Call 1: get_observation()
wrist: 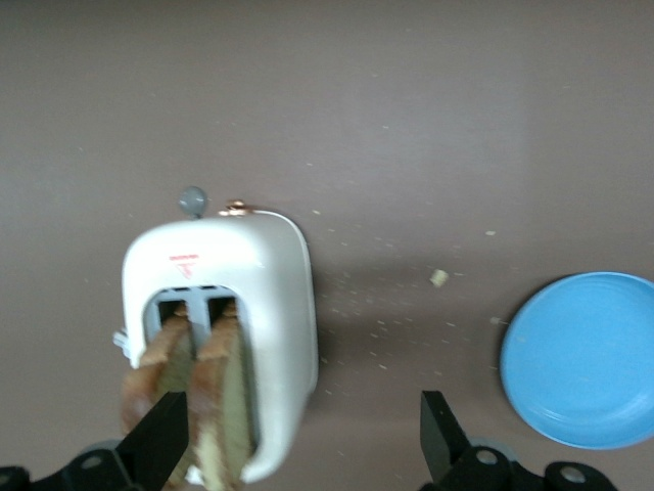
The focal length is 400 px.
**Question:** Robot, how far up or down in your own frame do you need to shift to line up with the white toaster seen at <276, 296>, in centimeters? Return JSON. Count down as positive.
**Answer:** {"down_cm": -1}

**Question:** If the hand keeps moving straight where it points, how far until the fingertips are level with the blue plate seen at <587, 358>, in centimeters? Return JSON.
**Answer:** {"answer_cm": 27}

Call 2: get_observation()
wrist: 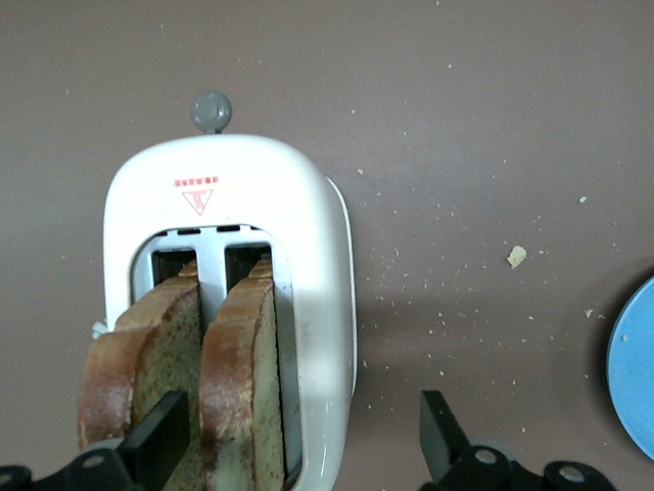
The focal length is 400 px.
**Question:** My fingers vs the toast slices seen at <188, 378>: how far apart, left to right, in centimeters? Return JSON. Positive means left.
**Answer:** {"left_cm": 6}

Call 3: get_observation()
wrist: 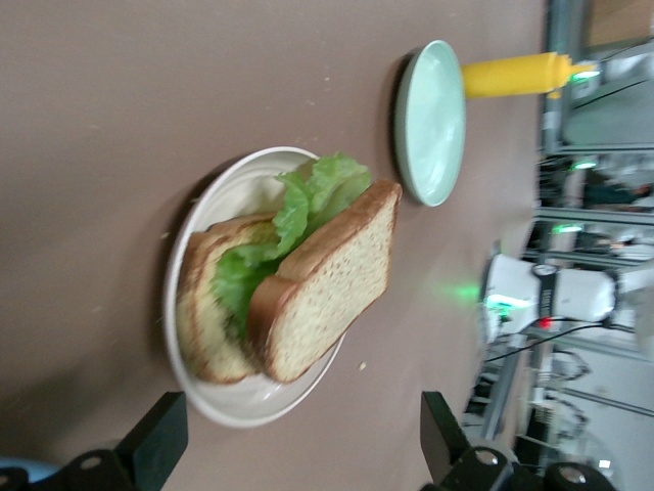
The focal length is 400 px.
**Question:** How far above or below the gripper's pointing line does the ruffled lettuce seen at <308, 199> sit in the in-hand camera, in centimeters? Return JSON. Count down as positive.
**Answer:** {"down_cm": -9}

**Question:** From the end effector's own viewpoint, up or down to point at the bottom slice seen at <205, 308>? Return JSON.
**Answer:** {"answer": "up"}

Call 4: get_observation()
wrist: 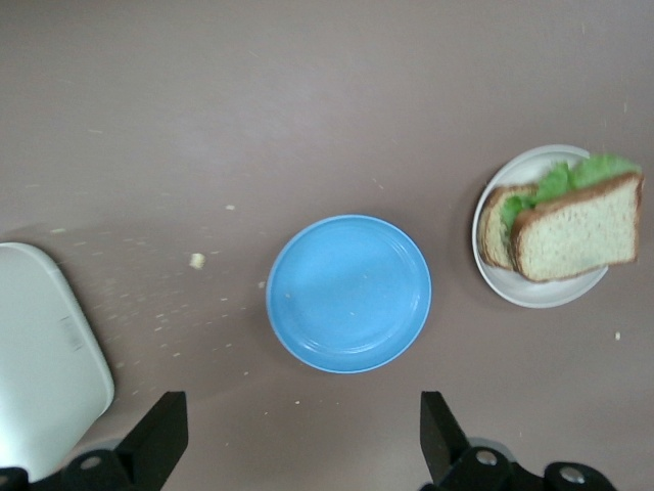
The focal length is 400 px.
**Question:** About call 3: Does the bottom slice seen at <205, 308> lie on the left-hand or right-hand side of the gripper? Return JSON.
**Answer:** {"answer": "left"}

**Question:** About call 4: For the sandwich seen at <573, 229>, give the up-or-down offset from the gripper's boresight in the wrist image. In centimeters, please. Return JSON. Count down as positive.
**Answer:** {"down_cm": -6}

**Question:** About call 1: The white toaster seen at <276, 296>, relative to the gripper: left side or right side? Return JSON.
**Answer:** {"answer": "left"}

